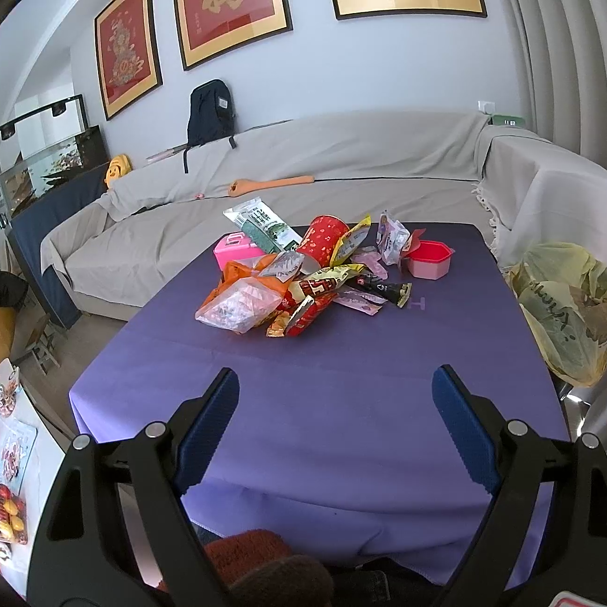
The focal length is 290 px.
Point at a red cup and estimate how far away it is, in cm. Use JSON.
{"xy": [317, 245], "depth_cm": 41.5}
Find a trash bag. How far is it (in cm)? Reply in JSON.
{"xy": [571, 300], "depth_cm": 29.3}
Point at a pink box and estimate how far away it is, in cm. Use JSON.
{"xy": [234, 247], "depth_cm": 47.8}
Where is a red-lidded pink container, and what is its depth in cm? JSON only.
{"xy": [429, 262], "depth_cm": 38.0}
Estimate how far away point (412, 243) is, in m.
0.386
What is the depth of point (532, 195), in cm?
43.4
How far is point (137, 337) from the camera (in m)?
0.362
